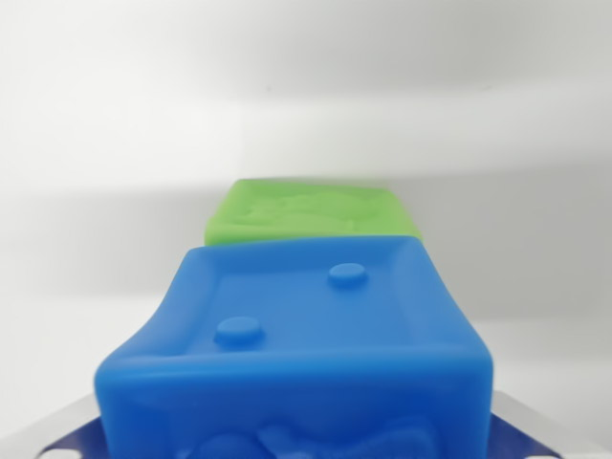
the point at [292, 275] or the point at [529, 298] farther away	point at [529, 298]
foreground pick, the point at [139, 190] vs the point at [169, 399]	point at [169, 399]
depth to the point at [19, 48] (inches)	6.1
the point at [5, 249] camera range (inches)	6.8
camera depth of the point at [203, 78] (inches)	6.1
